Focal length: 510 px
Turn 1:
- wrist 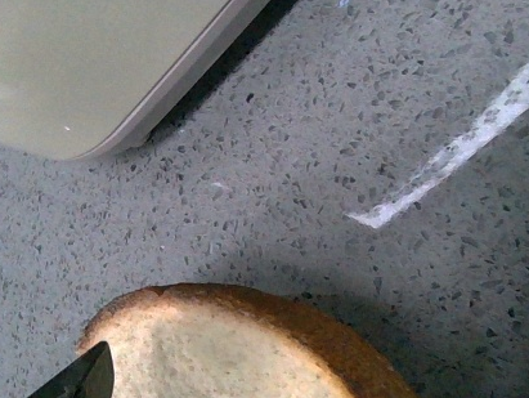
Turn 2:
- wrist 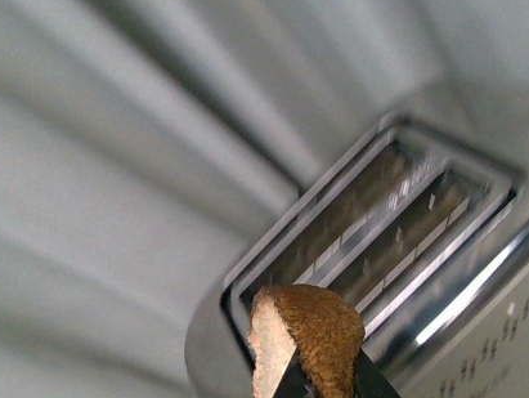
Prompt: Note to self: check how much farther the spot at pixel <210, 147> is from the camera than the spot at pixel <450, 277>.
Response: Around 17.4 centimetres, I think.

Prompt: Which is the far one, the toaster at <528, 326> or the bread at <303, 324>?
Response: The more distant is the toaster.

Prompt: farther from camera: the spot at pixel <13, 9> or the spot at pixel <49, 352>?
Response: The spot at pixel <49, 352>, it's more distant.

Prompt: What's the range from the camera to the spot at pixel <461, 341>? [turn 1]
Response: The camera is 10.9 centimetres from the spot at pixel <461, 341>.

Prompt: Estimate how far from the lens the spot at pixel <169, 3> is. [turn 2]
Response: Estimated at 37.2 centimetres.

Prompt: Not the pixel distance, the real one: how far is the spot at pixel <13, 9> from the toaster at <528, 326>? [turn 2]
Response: Estimated: 35.6 centimetres.

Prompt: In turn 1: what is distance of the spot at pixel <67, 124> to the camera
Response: The spot at pixel <67, 124> sits about 14.7 centimetres away.

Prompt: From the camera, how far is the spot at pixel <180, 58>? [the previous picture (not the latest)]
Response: That's 14.5 centimetres.

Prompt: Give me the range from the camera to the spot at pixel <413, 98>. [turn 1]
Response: Looks like 12.7 centimetres.

